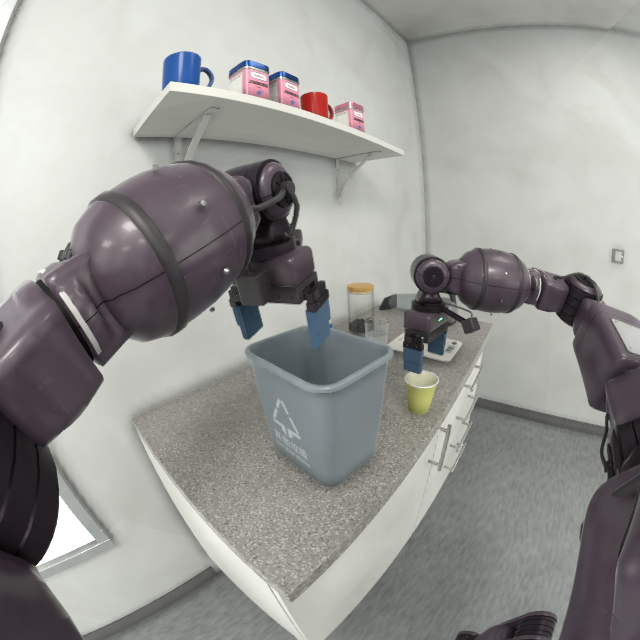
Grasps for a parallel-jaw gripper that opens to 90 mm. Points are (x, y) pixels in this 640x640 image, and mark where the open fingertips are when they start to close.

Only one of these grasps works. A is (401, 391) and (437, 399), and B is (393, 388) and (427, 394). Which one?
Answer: A

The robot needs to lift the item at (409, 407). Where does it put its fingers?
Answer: [[399, 394], [439, 398]]

